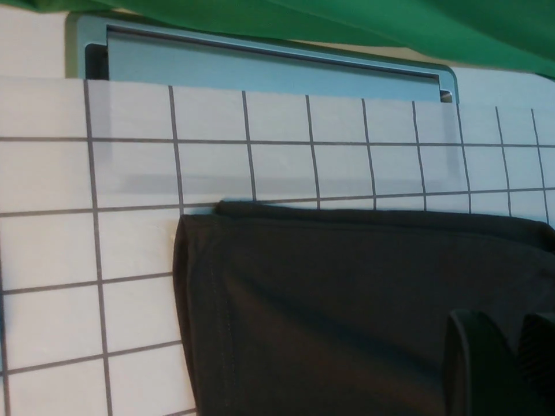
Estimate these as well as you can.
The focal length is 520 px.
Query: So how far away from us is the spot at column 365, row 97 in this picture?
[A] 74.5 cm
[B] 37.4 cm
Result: [B]
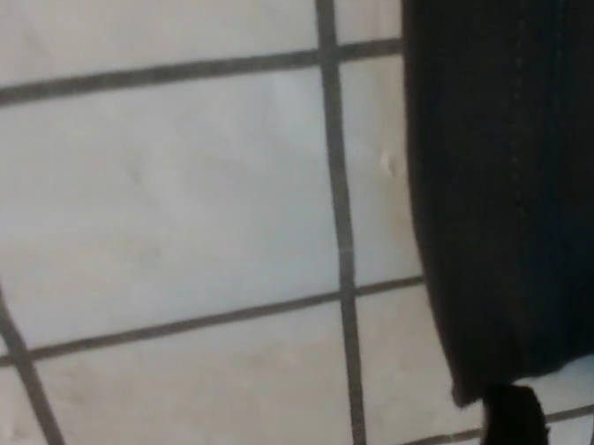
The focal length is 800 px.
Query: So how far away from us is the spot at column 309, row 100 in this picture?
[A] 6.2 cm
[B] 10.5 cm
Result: [B]
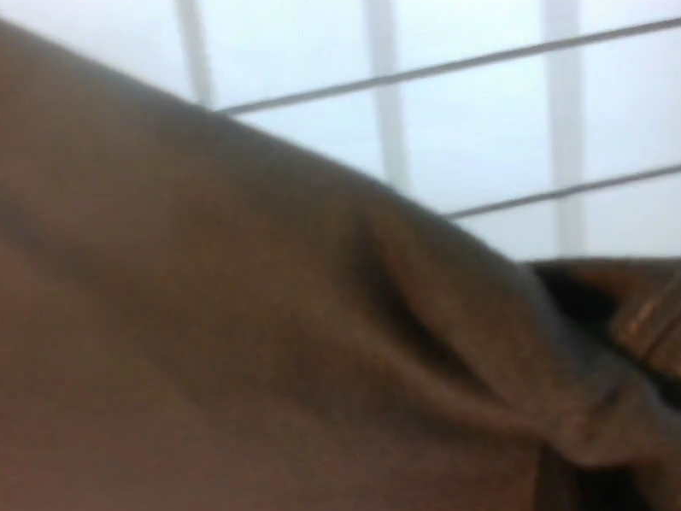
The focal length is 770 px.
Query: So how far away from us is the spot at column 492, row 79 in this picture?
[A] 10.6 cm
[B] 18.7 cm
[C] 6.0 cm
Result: [B]
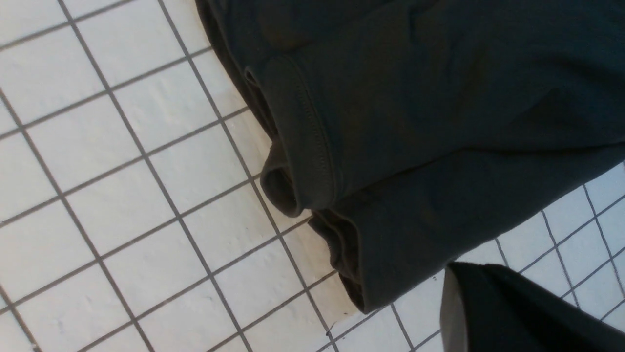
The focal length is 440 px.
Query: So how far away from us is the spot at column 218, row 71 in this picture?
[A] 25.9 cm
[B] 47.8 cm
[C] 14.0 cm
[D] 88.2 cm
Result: [A]
